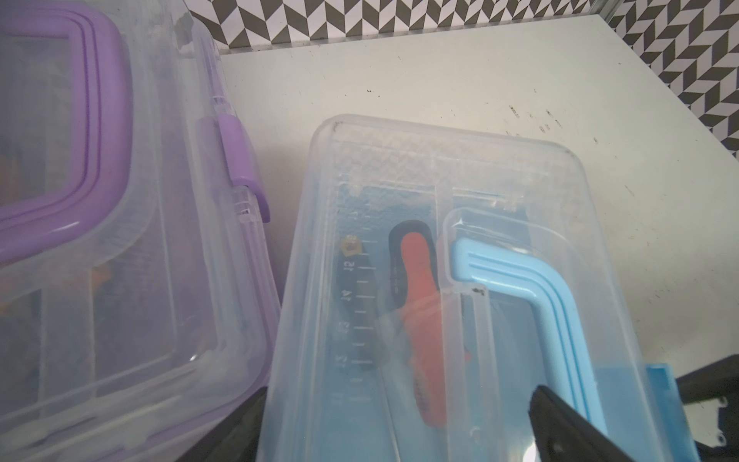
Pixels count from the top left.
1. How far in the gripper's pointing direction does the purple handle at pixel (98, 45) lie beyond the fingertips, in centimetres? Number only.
9.2
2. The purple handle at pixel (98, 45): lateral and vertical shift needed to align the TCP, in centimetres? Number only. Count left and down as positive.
(14.0, -11.0)
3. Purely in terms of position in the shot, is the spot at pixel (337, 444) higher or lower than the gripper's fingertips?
lower
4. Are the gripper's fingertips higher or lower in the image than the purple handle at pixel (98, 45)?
lower
